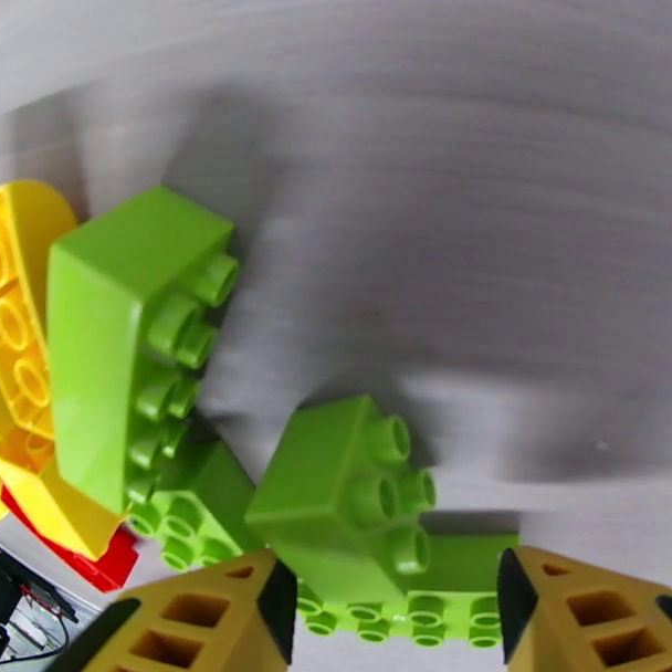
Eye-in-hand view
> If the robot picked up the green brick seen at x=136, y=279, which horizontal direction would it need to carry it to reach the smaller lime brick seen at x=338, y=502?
Right.
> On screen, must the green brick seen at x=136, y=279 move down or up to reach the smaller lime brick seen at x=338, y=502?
Down.
